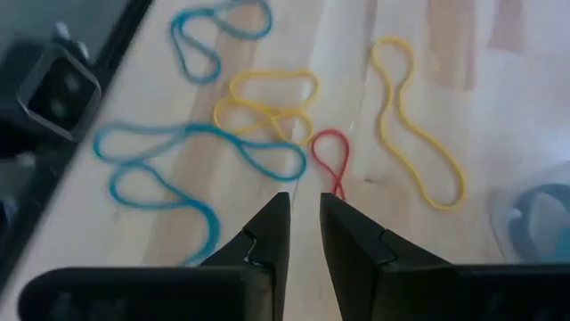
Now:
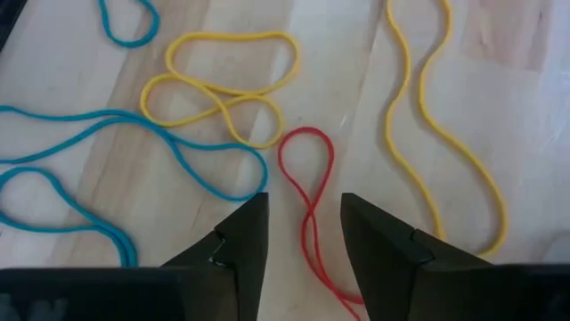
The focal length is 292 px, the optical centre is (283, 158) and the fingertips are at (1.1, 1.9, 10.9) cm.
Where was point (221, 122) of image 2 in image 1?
[270, 129]
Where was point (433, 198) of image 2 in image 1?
[416, 172]
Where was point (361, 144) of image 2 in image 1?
[365, 139]
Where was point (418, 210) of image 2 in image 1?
[407, 180]
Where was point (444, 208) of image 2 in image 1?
[424, 177]
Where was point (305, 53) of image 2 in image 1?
[323, 84]
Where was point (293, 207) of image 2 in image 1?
[326, 181]
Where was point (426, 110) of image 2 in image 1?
[405, 115]
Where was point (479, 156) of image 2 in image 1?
[443, 144]
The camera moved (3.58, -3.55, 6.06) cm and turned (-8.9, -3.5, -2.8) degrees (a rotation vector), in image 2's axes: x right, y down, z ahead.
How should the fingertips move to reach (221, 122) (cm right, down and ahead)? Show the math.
In image 1: (270, 129)
Lens distortion: small
Corrected for the turn = (270, 129) rotated by (8.9, 3.5, 2.8) degrees = (290, 82)
Parallax in x = 290 - 221 = 69 px
Pixels from centre = 290 - 283 = 7 px
Depth = (focal length · move right - pixels from centre · move ahead) / parallax = (292 · 3.58 - 7 · 6.06) / 69 = (1045.36 - 42.42) / 69 = 1002.94 / 69 = 14.5 cm
Right of the camera = (x - centre x) · depth / focal length = (221 - 283) · 14.5 / 292 = -3.1 cm
Down from the camera = (y - centre y) · depth / focal length = (122 - 158) · 14.5 / 292 = -1.8 cm
From the fingertips = (right, down, depth) - fingertips = (-3.1, -1.8, 14.5) - (1.1, 1.9, 10.9) = (-4.2, -3.7, 3.6) cm
Between the fingers? no
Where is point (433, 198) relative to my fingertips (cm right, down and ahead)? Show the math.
In image 1: (416, 172)
Lens distortion: small
Corrected for the turn = (416, 172) rotated by (8.9, 3.5, 2.8) degrees = (439, 133)
Parallax in y = 133 - 198 = -65 px
Pixels from centre = 133 - 158 = -25 px
Depth = (focal length · move down - pixels from centre · move ahead) / parallax = (292 · (-3.55) - (-25) · 6.06) / (-65) = (-1036.6 - (-151.5)) / (-65) = -885.1 / (-65) = 13.6 cm
Right of the camera = (x - centre x) · depth / focal length = (433 - 283) · 13.6 / 292 = 7.0 cm
Down from the camera = (y - centre y) · depth / focal length = (198 - 158) · 13.6 / 292 = 1.9 cm
From the fingertips = (right, down, depth) - fingertips = (7.0, 1.9, 13.6) - (1.1, 1.9, 10.9) = (5.9, 0.0, 2.7) cm
Between the fingers? no
